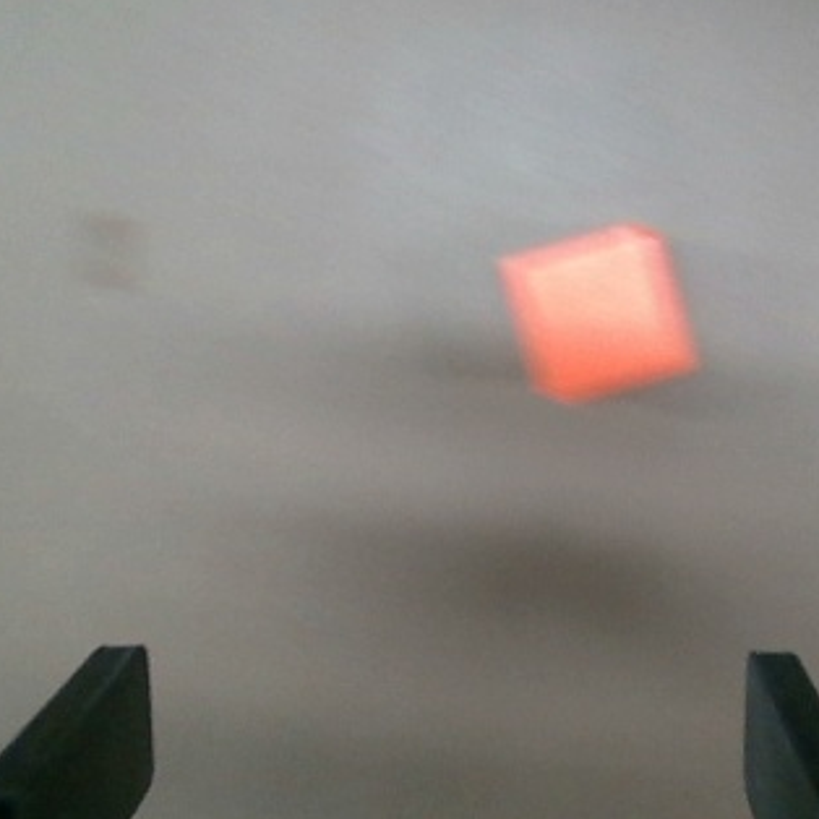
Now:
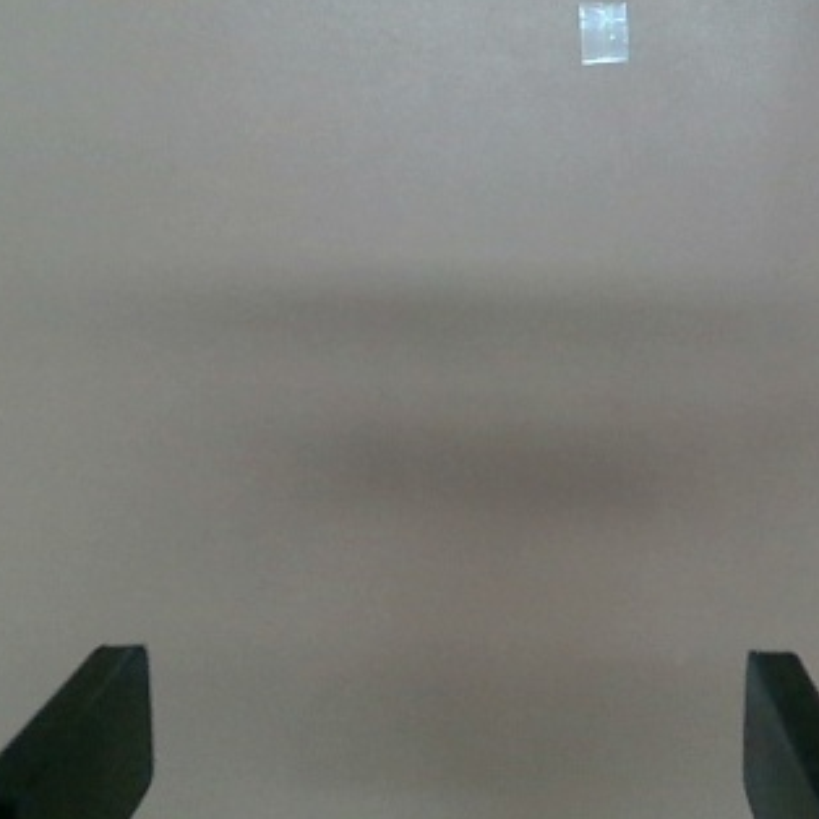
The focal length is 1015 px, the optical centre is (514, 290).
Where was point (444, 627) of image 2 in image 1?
out of view
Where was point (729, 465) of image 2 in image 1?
out of view
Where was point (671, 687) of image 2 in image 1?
out of view
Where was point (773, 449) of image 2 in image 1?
out of view
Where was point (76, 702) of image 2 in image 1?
on the gripper
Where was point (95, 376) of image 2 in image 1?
out of view
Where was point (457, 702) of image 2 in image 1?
out of view
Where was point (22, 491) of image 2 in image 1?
out of view
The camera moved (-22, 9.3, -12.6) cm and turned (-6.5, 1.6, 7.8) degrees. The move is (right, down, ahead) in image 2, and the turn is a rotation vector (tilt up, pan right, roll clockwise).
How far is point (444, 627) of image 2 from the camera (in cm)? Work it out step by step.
Match in image 1: out of view, so can't triangulate
Depth by eye ≈ 57.8 cm
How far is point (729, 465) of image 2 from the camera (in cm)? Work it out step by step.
Match in image 1: out of view, so can't triangulate
Depth by eye ≈ 55.7 cm
